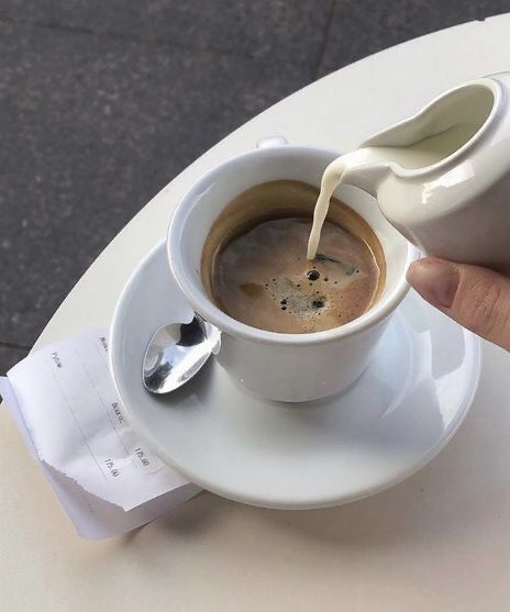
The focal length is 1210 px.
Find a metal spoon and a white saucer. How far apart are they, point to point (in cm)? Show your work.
Metal spoon: pixel (178, 354), depth ≈ 48.1 cm
White saucer: pixel (298, 432), depth ≈ 46.3 cm
Difference across the image ≈ 5.6 cm
Depth difference = 48.1 - 46.3 = 1.8 cm
Total distance = sqrt(difference across the image^2 + depth difference^2) = sqrt(5.6^2 + 1.8^2) = 5.9 cm
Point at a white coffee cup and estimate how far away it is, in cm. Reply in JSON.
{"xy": [266, 347], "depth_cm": 42.8}
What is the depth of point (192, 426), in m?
0.464
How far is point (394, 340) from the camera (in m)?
0.488
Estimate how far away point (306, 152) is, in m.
0.471
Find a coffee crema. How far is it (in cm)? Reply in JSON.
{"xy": [283, 266], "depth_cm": 51.4}
